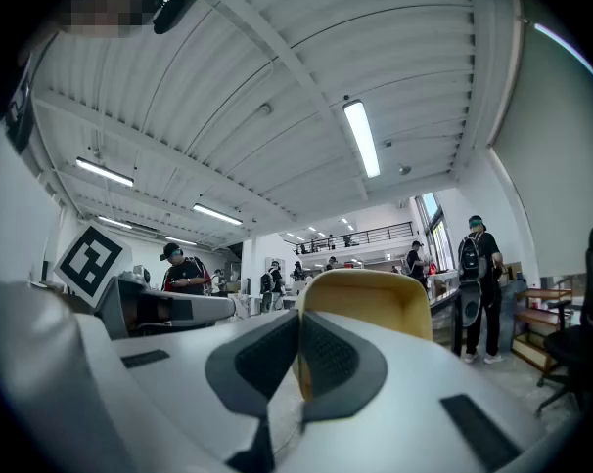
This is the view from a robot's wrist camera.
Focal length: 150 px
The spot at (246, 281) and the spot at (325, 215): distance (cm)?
304.2 cm
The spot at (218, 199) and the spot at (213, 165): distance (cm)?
99.4 cm
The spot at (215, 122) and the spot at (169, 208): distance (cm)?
268.7 cm
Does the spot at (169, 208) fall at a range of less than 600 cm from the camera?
yes
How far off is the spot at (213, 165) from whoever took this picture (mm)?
1993 mm
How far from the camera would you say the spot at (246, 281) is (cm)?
428.0 cm
